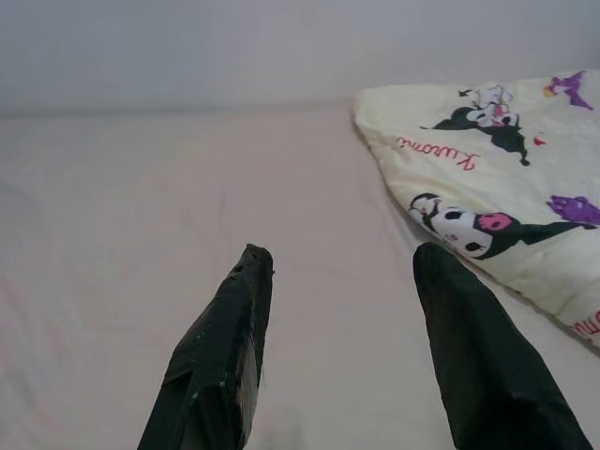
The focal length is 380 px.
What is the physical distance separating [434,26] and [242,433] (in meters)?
0.97

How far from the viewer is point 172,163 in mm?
783

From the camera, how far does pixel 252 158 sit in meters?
0.79

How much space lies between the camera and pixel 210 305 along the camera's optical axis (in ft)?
0.25

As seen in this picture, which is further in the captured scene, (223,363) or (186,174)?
(186,174)

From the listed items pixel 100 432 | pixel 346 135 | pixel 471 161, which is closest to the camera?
pixel 100 432

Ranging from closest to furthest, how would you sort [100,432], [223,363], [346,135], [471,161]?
[223,363] < [100,432] < [471,161] < [346,135]

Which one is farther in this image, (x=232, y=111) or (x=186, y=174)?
(x=232, y=111)

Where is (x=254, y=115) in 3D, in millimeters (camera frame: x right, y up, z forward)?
(-110, 252, 896)

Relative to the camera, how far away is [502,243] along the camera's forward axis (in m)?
0.51

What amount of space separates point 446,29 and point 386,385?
788mm

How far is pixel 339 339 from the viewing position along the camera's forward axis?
0.49 m

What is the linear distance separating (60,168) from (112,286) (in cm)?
37.7

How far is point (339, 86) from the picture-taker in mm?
921

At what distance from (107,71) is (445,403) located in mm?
976

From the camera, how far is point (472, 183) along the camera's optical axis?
637mm

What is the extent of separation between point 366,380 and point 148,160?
1.981ft

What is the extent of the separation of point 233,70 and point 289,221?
42.8 cm

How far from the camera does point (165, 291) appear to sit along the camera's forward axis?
547mm

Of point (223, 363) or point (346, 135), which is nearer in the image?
point (223, 363)

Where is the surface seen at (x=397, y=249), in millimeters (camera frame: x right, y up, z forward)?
(148, -40, 599)

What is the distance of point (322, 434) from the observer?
412 mm

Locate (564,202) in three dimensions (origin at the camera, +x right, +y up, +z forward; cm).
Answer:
(42.5, 3.5, 61.7)
